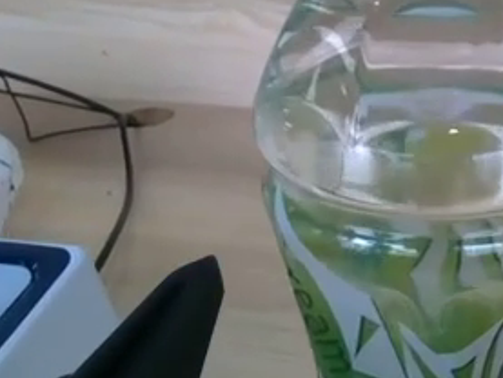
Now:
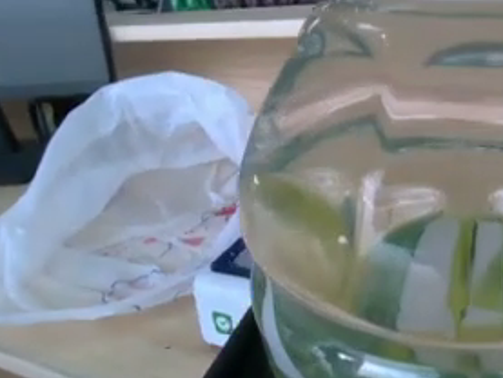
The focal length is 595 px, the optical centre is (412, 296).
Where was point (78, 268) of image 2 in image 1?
out of view
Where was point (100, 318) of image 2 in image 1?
out of view
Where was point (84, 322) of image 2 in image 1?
out of view
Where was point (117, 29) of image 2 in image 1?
out of view
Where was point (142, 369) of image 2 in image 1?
out of view
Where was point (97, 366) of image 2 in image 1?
out of view
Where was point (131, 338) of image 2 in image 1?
out of view
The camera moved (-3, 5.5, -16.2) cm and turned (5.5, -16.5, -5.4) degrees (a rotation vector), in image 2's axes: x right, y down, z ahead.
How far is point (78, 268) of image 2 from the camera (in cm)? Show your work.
Same point in image 1: out of view, so can't triangulate
Depth ~ 60.1 cm
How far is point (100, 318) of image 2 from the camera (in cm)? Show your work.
Same point in image 1: out of view, so can't triangulate
Depth ~ 50.9 cm
